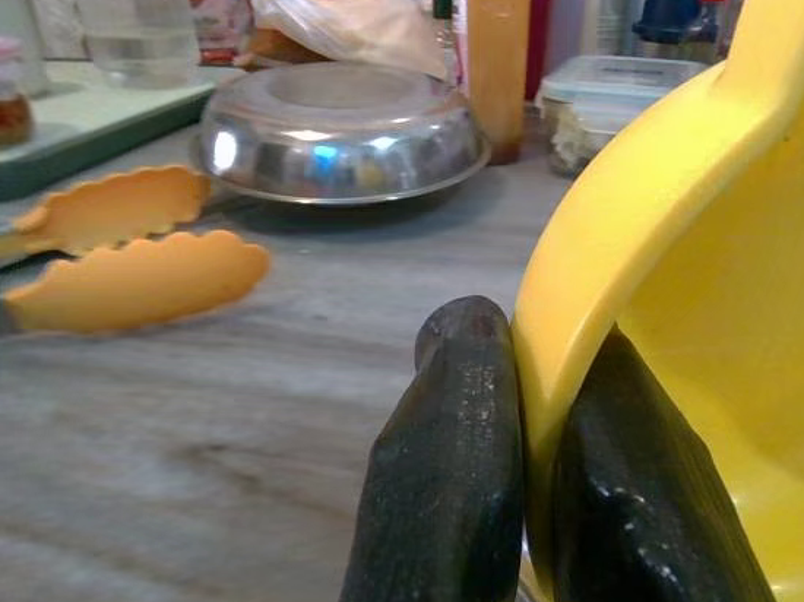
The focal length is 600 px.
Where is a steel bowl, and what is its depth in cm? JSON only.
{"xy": [329, 133], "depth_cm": 28.1}
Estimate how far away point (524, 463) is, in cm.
6.7
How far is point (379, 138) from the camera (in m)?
0.285
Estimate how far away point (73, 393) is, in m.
0.182
